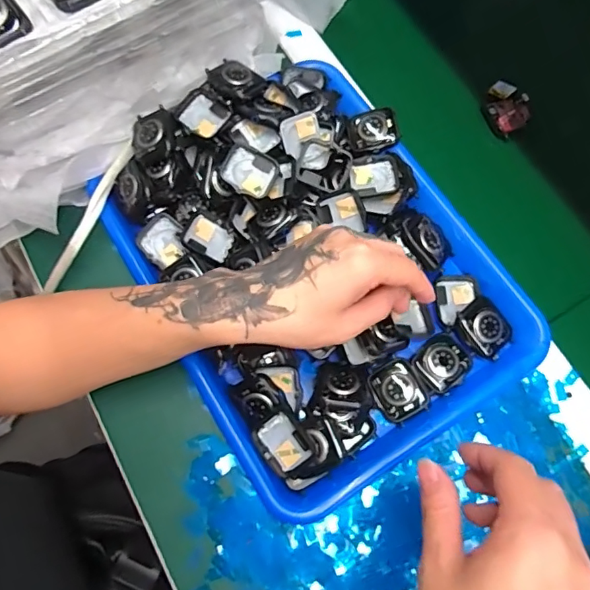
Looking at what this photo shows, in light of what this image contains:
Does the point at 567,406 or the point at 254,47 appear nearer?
the point at 567,406

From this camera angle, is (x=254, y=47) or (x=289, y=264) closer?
(x=289, y=264)

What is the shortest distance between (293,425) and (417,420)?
9.5 cm

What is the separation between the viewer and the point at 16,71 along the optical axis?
12.05 inches

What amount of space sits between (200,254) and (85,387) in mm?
129

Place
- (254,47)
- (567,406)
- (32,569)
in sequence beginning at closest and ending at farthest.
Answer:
1. (32,569)
2. (567,406)
3. (254,47)

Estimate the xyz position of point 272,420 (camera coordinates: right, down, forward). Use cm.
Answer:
(-1.6, 8.9, 35.3)

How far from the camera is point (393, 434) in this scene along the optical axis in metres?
0.369

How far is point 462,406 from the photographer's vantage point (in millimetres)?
358

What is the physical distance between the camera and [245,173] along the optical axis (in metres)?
0.404

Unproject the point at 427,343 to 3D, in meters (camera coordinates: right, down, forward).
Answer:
(0.105, 0.038, 0.391)

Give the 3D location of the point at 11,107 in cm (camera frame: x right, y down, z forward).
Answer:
(-18.8, -12.4, 32.7)

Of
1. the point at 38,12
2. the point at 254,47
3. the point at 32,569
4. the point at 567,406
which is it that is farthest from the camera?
the point at 254,47

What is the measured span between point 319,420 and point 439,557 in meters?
0.131

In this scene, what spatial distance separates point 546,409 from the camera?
38.4cm

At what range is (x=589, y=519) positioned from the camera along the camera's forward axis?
35.6 centimetres

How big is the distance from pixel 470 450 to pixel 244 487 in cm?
16.6

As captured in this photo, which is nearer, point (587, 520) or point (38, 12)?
point (38, 12)

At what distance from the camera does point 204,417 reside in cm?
38.1

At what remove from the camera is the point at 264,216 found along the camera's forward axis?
15.82 inches

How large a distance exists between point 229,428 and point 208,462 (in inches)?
1.32

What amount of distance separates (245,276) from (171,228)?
120mm

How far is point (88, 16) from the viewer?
0.309 meters
